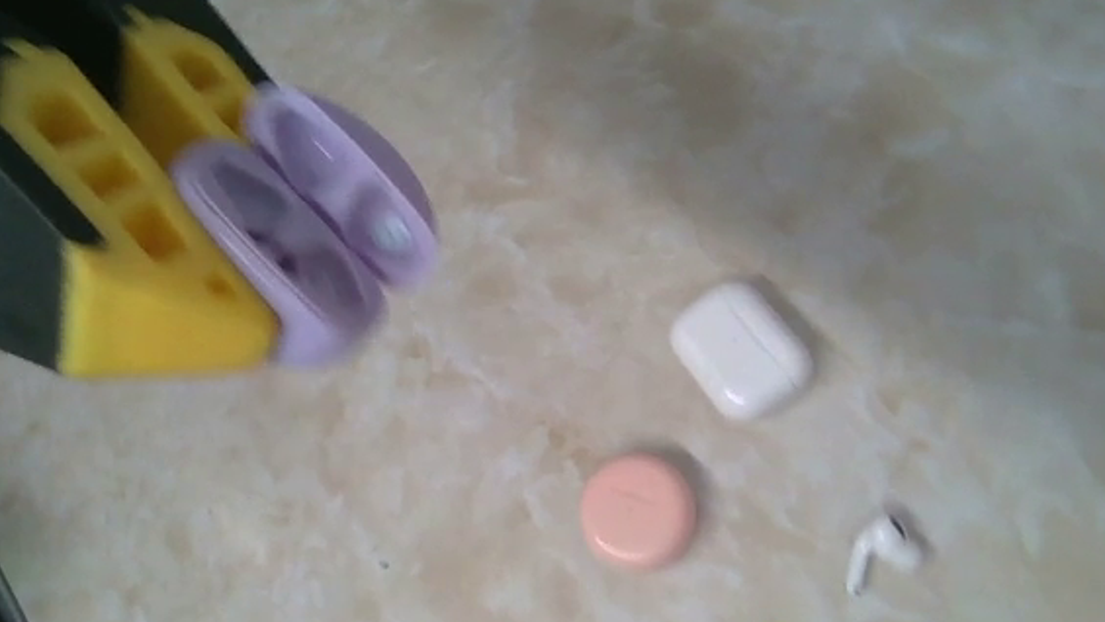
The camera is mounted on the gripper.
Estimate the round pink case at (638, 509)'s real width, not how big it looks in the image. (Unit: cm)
4.8cm
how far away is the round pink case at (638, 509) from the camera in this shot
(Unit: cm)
31.3cm
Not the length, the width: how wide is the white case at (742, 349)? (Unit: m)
0.057m
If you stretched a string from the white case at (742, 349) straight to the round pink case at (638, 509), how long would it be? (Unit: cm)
7.9cm
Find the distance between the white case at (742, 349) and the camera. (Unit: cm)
32.0cm
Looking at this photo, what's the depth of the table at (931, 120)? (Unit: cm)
34.7cm
